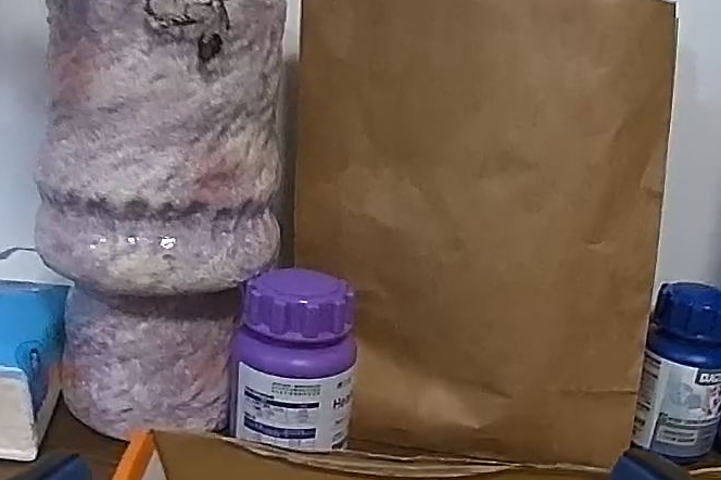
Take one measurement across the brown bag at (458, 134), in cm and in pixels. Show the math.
Real span ≈ 19.8 cm
Edge pixels: (299, 119), (665, 155)
Span in the image = √((665 - 299)² + (155 - 119)²) = 368 px
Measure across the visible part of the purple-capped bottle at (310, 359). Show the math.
Real span ≈ 5.9 cm
Edge pixels: (234, 353), (355, 364)
Span in the image = √((355 - 234)² + (364 - 353)²) = 121 px
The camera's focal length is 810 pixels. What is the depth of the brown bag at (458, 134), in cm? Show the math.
Distance = focal length · real span / span in the image = 810 · 19.8 / 368 = 43.6 cm
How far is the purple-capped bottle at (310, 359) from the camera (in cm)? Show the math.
Distance = focal length · real span / span in the image = 810 · 5.9 / 121 = 39.5 cm
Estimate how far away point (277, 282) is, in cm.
39.5
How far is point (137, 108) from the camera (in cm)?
35.5
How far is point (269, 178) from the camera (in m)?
0.410
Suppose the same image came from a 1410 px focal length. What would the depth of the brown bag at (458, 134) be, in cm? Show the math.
Distance = focal length · real span / span in the image = 1410 · 19.8 / 368 = 75.9 cm
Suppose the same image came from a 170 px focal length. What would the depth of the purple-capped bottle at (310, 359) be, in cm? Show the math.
Distance = focal length · real span / span in the image = 170 · 5.9 / 121 = 8.3 cm
